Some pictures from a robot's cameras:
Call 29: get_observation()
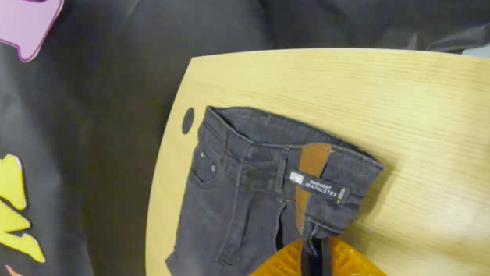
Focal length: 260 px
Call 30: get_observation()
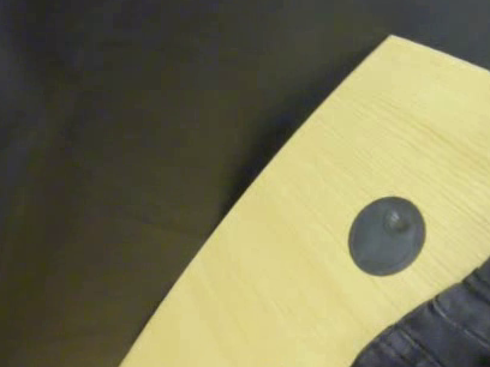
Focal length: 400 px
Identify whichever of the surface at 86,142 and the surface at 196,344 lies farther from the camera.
surface at 196,344

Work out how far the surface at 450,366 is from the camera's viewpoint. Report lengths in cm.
16.4

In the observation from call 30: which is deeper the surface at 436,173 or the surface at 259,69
surface at 259,69

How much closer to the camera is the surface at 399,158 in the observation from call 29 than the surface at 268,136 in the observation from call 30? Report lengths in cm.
22.5

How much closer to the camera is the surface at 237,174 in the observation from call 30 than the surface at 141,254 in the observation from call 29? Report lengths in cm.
32.3

